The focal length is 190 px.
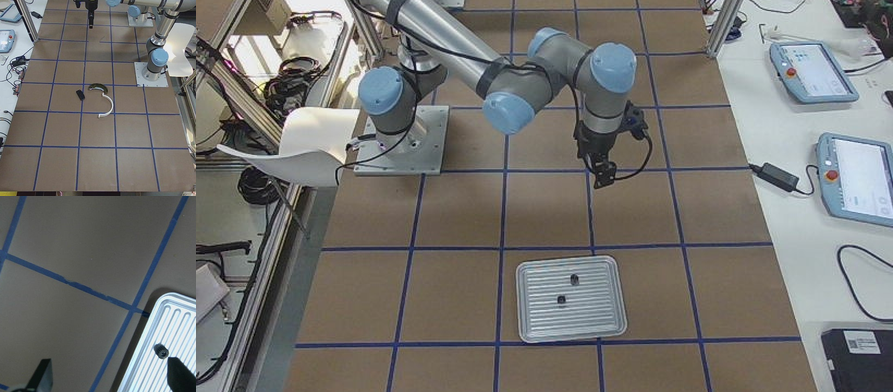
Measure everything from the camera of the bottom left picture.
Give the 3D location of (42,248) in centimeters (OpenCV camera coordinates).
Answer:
(-9.2, -7.6, 31.3)

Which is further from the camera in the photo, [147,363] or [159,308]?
[147,363]

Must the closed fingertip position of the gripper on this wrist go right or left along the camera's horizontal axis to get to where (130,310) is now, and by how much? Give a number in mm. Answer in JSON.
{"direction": "right", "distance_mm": 50}

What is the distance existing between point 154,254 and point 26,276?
0.725 feet

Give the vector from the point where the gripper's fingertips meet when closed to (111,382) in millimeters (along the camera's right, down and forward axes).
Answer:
(19, 115, 210)

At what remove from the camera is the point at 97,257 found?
12.61 inches

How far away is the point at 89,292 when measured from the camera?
0.332m

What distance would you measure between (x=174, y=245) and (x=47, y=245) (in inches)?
8.34

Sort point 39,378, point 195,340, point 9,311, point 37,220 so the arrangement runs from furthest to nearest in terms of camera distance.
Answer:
point 195,340 → point 9,311 → point 37,220 → point 39,378

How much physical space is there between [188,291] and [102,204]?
0.689 feet

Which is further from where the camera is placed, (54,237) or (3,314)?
(3,314)

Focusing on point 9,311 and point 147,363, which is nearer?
point 9,311

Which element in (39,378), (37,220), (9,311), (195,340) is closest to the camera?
(39,378)

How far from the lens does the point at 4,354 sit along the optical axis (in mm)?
348

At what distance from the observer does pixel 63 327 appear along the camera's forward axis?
34.3 cm

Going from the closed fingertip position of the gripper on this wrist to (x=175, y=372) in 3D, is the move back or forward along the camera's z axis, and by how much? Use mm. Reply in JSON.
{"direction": "back", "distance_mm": 29}

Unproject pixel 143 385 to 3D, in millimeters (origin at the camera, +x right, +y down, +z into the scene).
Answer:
(90, 179, 374)

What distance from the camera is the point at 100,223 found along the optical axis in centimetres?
30.9

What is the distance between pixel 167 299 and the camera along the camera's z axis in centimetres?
33.9

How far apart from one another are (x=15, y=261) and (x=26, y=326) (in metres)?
0.116

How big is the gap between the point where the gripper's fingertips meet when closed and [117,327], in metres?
0.189

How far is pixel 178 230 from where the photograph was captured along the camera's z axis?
0.318 meters

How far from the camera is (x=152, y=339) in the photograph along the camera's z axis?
355 millimetres

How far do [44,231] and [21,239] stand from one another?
40mm

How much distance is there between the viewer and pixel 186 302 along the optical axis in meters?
0.341

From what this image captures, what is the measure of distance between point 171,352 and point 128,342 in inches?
3.37

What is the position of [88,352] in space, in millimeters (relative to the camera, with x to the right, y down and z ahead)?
(-17, 110, 355)
